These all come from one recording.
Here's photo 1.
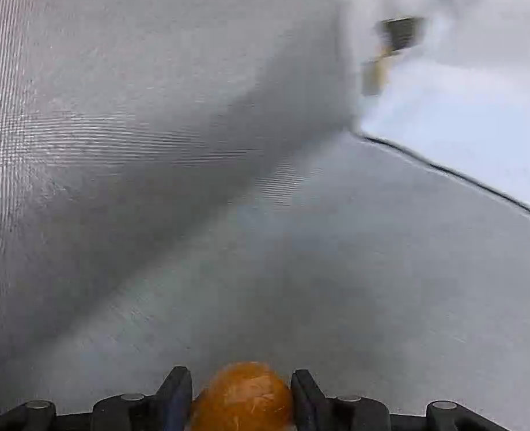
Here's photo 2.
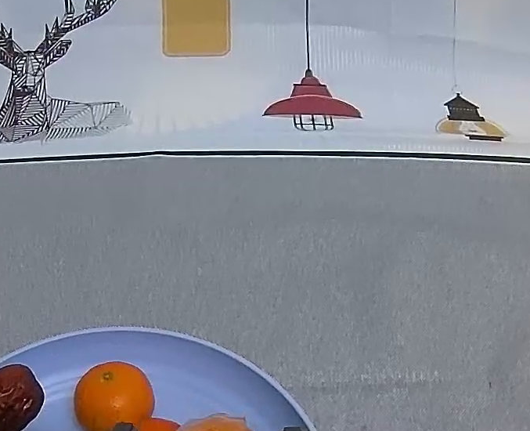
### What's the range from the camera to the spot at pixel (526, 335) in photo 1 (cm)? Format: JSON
{"estimate_cm": 17.9}

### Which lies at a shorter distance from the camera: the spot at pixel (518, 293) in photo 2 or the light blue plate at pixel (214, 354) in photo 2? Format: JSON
{"estimate": "light blue plate at pixel (214, 354) in photo 2"}

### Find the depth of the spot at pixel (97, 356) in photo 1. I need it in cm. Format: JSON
{"estimate_cm": 19.7}

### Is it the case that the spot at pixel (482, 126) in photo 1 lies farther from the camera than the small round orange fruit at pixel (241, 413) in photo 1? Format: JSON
{"estimate": true}

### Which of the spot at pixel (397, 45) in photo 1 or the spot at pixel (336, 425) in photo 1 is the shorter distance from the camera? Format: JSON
{"estimate": "spot at pixel (336, 425) in photo 1"}

